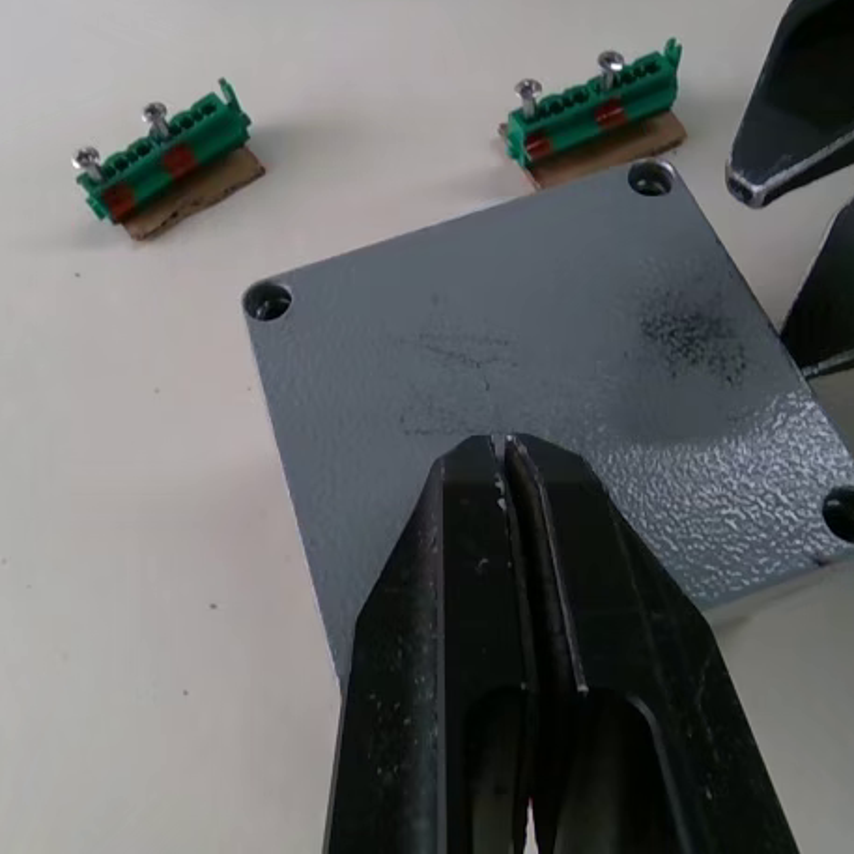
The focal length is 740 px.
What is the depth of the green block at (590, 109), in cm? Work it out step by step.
Physical size ≈ 4.7 cm
Edge pixels: (506, 148), (676, 71)
Apparent size = √((676 − 506)² + (148 − 71)²) = 187 px
Distance = focal length × physical size ÷ apparent size = 740 × 4.7 ÷ 187 = 18.6 cm
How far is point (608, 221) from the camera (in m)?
0.121
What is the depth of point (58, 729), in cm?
14.8
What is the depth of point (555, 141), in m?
0.190
